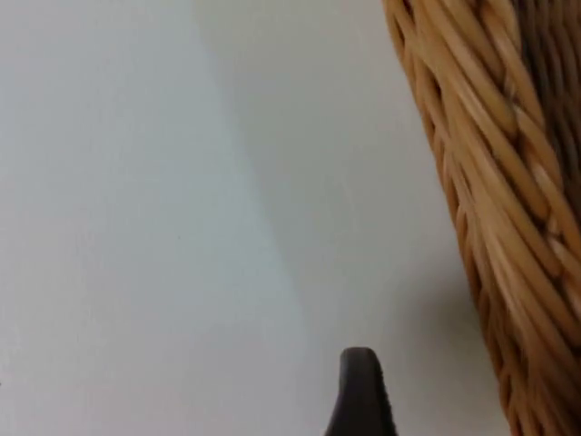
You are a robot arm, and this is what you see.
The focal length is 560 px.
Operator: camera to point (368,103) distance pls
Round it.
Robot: 17 cm
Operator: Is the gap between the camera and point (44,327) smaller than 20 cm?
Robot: yep
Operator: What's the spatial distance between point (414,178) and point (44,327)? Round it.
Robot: 11 cm
